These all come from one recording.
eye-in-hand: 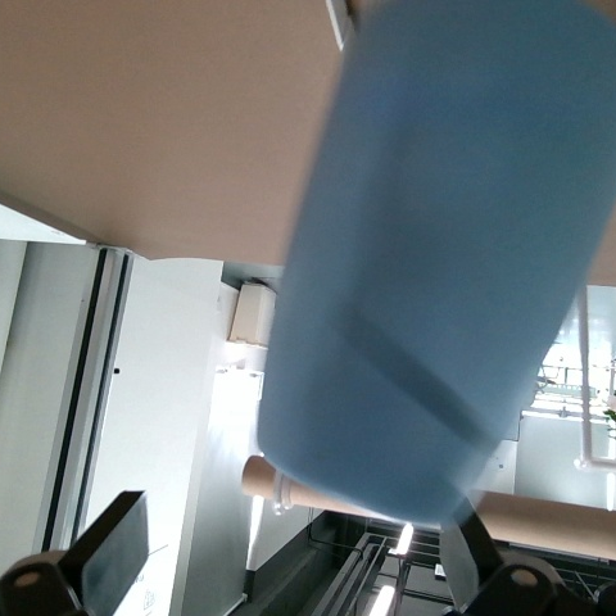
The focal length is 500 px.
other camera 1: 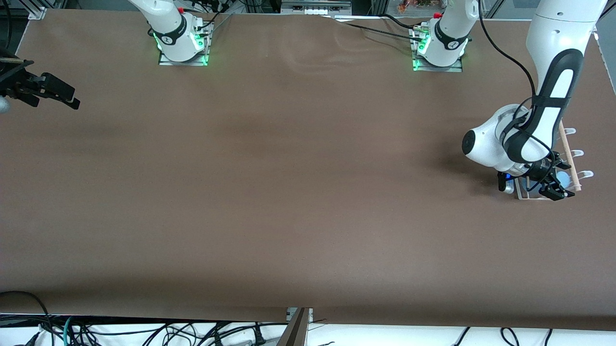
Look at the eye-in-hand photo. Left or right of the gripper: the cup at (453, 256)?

right

